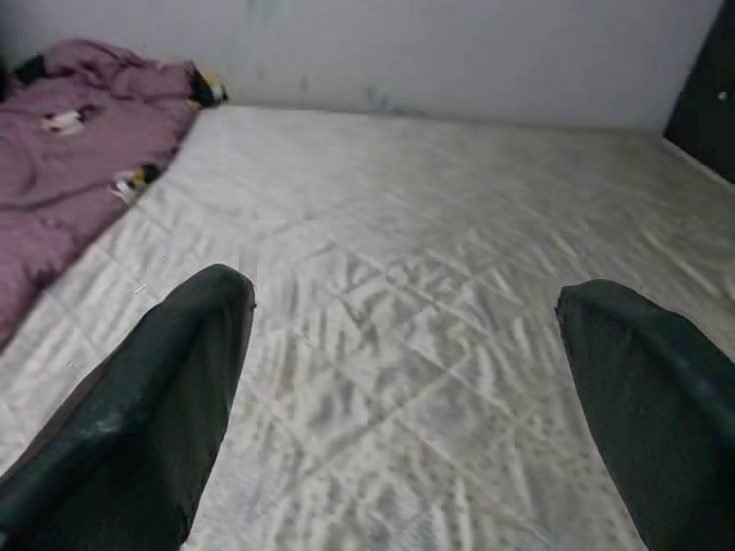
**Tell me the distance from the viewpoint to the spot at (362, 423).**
49.0 cm

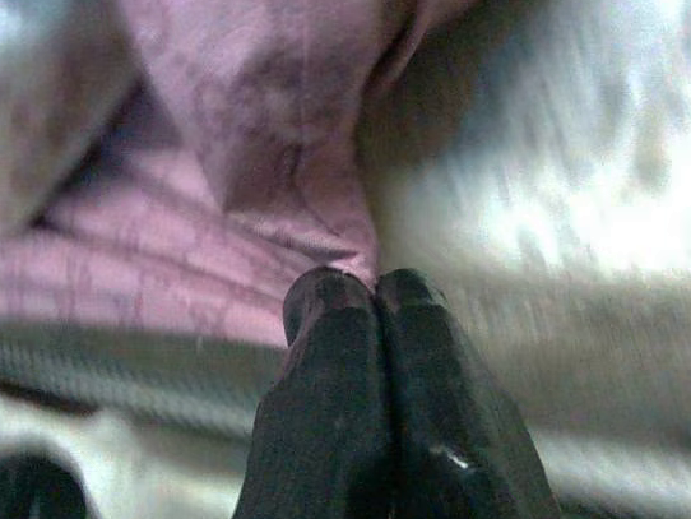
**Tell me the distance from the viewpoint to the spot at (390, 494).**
6.2 cm

